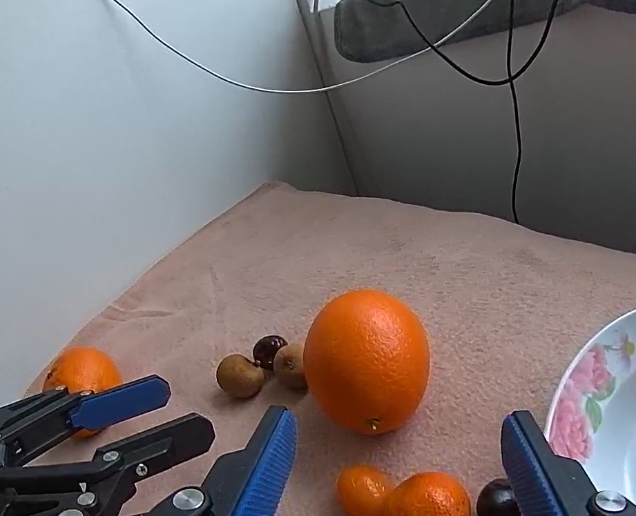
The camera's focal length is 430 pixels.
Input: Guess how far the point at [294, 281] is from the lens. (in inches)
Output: ~13.4 in
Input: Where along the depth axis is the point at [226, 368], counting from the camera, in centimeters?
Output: ~25.8 cm
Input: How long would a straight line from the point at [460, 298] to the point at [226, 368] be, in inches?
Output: ~6.2 in
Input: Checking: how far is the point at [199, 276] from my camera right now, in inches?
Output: ~15.9 in
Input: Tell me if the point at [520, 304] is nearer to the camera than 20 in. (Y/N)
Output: Y
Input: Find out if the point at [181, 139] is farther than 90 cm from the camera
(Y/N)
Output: N
